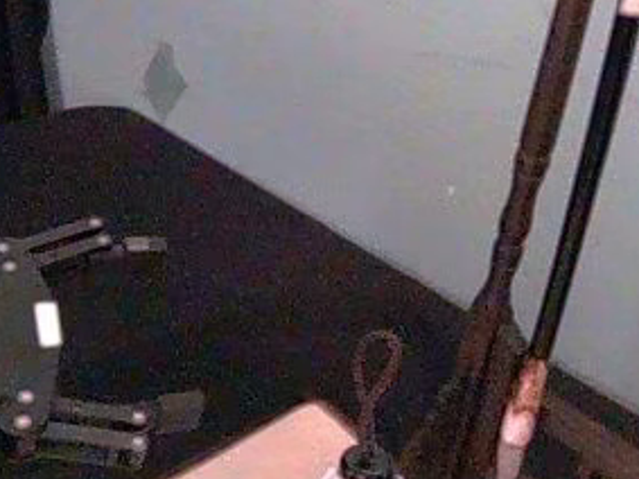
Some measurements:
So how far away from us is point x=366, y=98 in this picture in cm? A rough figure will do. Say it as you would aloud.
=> sixty-two centimetres
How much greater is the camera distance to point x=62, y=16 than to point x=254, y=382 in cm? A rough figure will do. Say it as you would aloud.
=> thirty-eight centimetres
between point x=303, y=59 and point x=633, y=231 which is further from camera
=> point x=303, y=59
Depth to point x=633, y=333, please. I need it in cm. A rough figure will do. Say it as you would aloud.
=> fifty-two centimetres
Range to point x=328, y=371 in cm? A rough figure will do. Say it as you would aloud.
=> fifty-four centimetres
